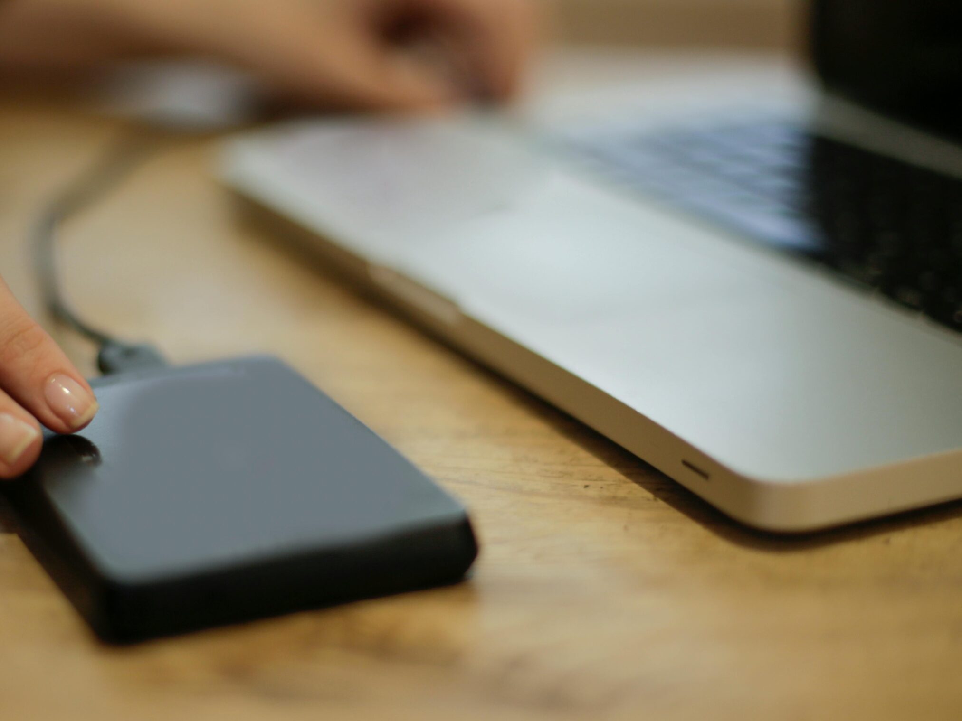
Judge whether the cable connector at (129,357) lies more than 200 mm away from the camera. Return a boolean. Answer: True
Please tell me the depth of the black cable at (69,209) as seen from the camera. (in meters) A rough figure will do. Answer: 0.56 m.
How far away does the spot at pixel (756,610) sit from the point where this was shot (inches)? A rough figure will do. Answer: 12 in.
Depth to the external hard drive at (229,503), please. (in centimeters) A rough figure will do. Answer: 30 cm.
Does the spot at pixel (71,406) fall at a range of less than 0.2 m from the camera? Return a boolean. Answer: False
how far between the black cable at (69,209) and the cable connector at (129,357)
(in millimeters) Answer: 181 mm.
